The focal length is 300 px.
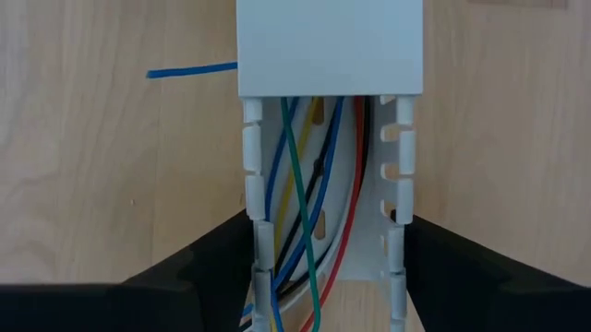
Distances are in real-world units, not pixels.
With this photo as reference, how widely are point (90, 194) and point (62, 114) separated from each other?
3.6 cm

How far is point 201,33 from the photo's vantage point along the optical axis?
12.8 cm

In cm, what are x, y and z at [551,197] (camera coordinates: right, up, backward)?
(11.2, -1.3, -13.0)

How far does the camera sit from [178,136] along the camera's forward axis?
0.425ft

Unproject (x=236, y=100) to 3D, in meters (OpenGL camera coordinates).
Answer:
(-0.026, 0.030, -0.129)

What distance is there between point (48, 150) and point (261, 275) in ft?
0.37

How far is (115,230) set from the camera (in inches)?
5.15

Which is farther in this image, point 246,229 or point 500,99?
point 500,99

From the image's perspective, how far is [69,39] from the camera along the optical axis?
127mm

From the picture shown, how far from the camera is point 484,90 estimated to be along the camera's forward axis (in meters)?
0.13

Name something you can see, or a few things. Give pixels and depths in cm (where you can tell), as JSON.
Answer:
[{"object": "white duct", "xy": [331, 48], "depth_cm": 8.0}, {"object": "cables", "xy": [305, 213]}]

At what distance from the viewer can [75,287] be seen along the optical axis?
35 millimetres

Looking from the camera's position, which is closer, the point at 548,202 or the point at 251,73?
the point at 251,73

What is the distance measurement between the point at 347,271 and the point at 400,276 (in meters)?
0.04

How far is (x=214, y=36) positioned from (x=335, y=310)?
13.1 centimetres

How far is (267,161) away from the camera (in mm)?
120

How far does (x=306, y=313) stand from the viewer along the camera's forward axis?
13.2cm
